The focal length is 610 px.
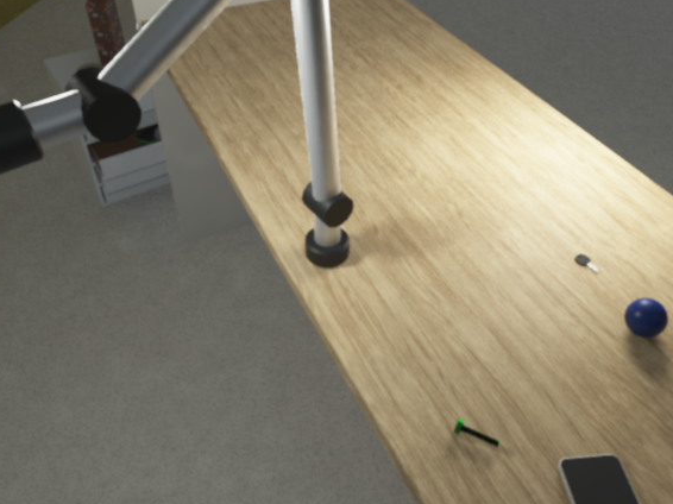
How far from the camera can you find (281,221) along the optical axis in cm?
104.3

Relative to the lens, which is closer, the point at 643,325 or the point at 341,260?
the point at 643,325

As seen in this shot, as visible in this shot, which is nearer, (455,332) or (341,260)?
(455,332)

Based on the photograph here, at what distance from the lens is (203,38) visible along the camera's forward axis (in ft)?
5.000

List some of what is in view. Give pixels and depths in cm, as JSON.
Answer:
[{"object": "ball", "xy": [646, 317], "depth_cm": 84.2}, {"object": "bolt", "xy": [475, 433], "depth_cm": 75.2}]

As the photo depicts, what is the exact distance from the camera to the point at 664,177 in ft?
8.083

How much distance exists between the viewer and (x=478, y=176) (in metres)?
1.142

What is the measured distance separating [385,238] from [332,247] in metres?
0.113

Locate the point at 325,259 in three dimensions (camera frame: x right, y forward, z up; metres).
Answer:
(-0.017, 0.949, -0.012)

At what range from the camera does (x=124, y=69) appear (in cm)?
58.7

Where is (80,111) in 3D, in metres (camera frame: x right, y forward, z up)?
(-0.242, 0.581, 0.133)

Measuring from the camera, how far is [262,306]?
76.71 inches

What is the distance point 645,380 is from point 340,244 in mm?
471

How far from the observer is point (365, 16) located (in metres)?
1.639

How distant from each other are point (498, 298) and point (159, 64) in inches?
23.21

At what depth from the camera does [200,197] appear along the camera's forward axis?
2045 mm

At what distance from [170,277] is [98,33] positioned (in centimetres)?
82.7
